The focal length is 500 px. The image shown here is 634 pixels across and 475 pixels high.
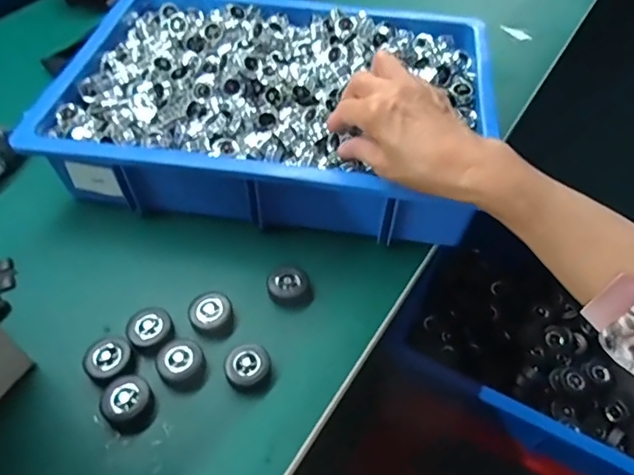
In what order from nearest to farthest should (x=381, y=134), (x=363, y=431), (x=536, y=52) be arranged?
1. (x=381, y=134)
2. (x=536, y=52)
3. (x=363, y=431)

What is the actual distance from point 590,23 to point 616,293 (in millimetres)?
1823

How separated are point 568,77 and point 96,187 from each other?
1745 mm

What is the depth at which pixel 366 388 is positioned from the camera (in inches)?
40.42

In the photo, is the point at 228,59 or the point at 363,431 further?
the point at 363,431

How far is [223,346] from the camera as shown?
436 mm

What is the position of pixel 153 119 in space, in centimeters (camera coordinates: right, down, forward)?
(-15.8, -11.5, 48.9)

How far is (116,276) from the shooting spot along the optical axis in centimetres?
48.8

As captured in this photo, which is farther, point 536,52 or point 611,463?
point 536,52

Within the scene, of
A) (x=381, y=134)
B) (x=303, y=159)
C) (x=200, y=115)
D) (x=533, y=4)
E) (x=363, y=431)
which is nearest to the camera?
(x=381, y=134)

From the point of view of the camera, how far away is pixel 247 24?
1.898 ft

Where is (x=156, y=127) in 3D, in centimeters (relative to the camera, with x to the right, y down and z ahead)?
(-15.4, -10.6, 48.3)

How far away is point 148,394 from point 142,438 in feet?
0.107

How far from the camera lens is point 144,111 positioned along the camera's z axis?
1.606ft

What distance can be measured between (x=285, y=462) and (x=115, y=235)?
28.2cm

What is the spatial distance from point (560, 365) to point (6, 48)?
91.5cm

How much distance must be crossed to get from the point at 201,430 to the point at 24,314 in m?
0.198

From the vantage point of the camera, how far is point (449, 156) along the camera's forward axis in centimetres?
36.6

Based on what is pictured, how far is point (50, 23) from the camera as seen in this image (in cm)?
76.4

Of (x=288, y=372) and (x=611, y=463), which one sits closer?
(x=288, y=372)

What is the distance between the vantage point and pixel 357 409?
1.024 metres

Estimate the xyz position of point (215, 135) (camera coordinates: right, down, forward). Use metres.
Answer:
(-0.099, -0.099, 0.491)

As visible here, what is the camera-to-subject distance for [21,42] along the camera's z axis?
75.7cm
